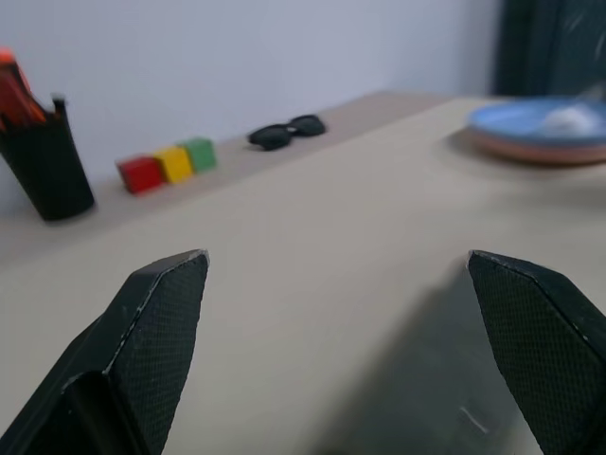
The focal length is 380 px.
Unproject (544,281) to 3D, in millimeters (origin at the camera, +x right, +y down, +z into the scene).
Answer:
(48, 10, 73)

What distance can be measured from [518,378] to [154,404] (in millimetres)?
74

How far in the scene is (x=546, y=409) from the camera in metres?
0.069

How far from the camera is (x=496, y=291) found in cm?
8.8

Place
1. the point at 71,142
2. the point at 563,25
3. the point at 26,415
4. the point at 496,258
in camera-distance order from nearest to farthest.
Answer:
the point at 26,415, the point at 496,258, the point at 71,142, the point at 563,25

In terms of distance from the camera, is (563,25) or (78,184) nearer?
(78,184)

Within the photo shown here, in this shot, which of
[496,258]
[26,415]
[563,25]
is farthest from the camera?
[563,25]

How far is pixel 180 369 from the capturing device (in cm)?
8.0

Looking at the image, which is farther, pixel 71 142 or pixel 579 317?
pixel 71 142

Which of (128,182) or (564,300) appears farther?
(128,182)

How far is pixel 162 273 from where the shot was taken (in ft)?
0.244

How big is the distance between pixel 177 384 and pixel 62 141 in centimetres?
44.7

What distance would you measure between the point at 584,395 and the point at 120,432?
76 millimetres

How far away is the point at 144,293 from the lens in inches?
2.68

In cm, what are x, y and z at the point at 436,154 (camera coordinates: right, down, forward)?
(17.0, -9.6, 47.7)

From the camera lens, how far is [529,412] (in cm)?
7.4

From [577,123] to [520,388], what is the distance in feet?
1.694

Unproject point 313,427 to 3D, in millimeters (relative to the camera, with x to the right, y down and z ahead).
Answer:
(5, 93, 173)

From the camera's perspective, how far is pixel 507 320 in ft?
0.272

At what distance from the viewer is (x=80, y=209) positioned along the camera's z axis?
45.6cm

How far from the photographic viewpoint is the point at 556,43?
2.957ft
